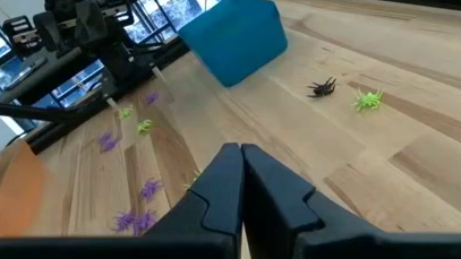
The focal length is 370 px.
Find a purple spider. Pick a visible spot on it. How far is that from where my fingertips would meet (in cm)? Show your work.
Where the fingertips would meet: at (246, 158), depth ≈ 10.9 cm
Purple spider: at (141, 221), depth ≈ 38.2 cm
Forward = object depth − fingertip depth = 38.2 − 10.9 = 27.3 cm
Right of the fingertips ≈ -8.4 cm
Down from the fingertips ≈ 11.2 cm
Total distance = √(forward² + right² + down²) = √(27.3² + (-8.4)² + 11.2²) = 30.7 cm
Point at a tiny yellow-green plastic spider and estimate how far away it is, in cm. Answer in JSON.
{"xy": [367, 101], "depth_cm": 34.4}
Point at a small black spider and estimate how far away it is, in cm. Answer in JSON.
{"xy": [322, 91], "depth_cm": 39.3}
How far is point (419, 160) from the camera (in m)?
0.267
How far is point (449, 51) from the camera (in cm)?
34.1
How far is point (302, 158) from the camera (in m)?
0.331
